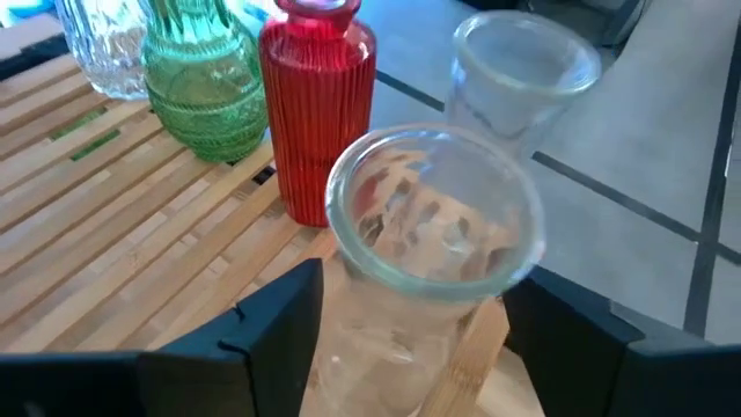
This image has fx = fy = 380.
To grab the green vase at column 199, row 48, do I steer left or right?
I'd say left.
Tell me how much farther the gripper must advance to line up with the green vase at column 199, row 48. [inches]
4.5 inches from the fingertips.
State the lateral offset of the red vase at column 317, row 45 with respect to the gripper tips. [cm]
For the red vase at column 317, row 45: 3.5 centimetres to the left.
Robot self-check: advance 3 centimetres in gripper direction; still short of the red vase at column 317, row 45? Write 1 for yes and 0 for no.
1
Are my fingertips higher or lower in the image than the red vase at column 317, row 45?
In the image, the fingertips appear lower than the red vase at column 317, row 45.
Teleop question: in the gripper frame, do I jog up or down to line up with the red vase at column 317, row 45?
To aim directly at the red vase at column 317, row 45, the end effector must shift, in its own frame, up.
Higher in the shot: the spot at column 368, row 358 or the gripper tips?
The gripper tips are higher in the shot.
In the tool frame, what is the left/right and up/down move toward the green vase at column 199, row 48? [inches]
To line the gripper up with the green vase at column 199, row 48 in its own frame, it should move 4.1 inches to the left and 2.6 inches up.
